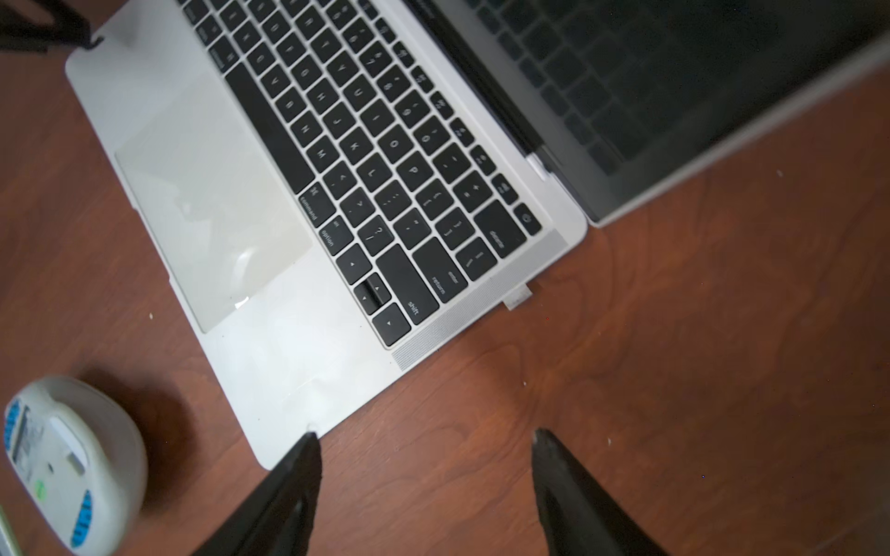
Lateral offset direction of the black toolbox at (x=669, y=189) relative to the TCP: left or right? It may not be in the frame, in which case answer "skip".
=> skip
Which side of the fingers is the wireless mouse receiver at (x=519, y=297) on, and how far over, in mm? No need to be exact. It may not be in the frame, in which case answer "skip".
=> 46 right
Check whether the white oval mouse at (x=73, y=462) sits less than 500 mm away from the jaw tips. It may not be in the frame, in which case answer "skip".
=> yep
